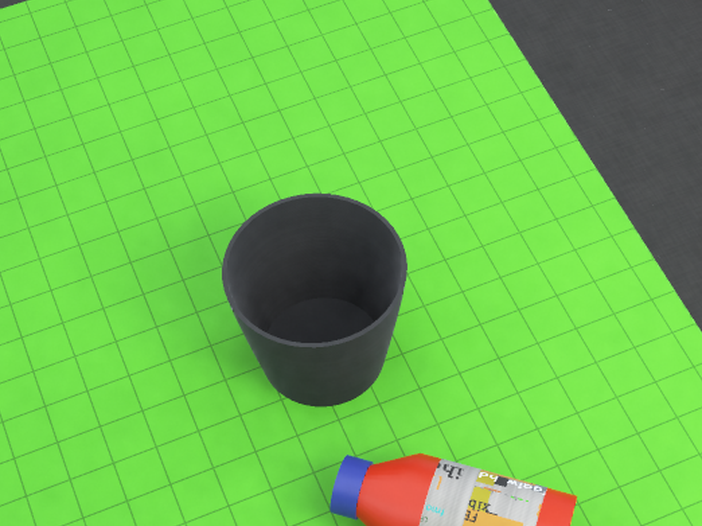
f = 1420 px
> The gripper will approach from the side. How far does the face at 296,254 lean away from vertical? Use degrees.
Approximately 9°
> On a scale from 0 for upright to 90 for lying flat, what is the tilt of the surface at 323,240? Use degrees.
Approximately 8°
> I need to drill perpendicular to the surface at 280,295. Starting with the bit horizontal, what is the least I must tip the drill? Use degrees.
Approximately 9°
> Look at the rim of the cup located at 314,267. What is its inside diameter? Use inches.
Approximately 3.5 inches
